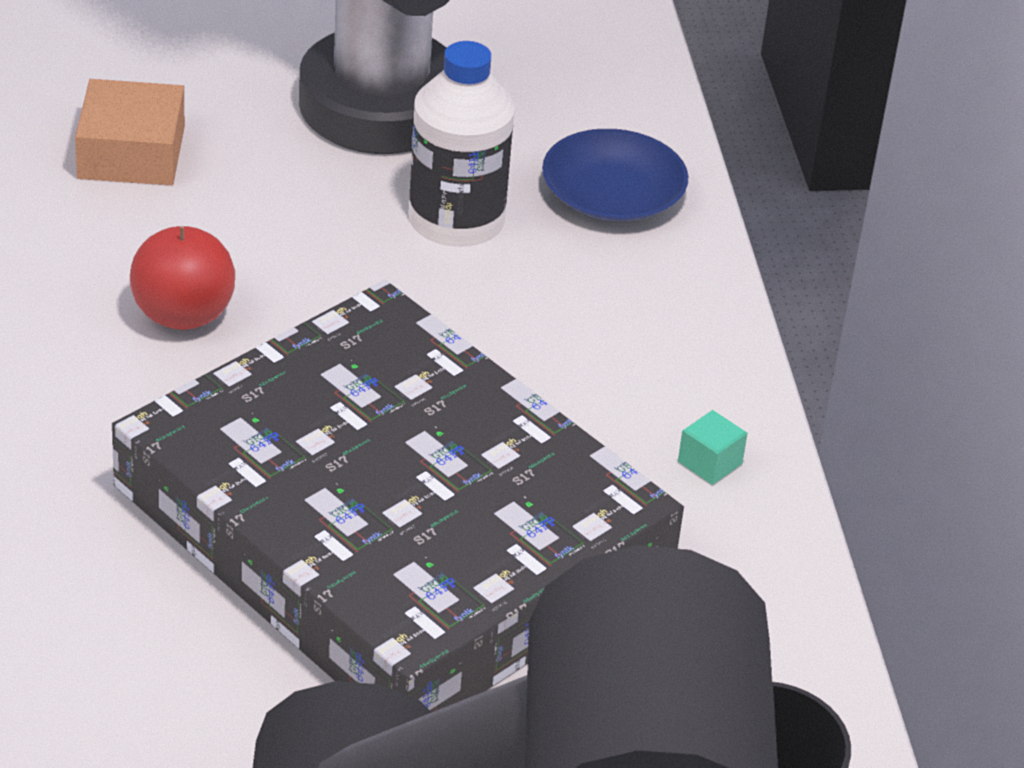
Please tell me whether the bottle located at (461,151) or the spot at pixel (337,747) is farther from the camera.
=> bottle located at (461,151)
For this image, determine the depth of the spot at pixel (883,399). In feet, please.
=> 8.2
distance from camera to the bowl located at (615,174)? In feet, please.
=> 6.2
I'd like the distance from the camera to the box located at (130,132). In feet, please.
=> 6.0
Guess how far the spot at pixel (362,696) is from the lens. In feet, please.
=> 4.5
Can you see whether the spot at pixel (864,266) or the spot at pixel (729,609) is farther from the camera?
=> spot at pixel (864,266)
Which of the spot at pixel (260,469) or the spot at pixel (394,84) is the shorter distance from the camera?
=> spot at pixel (260,469)
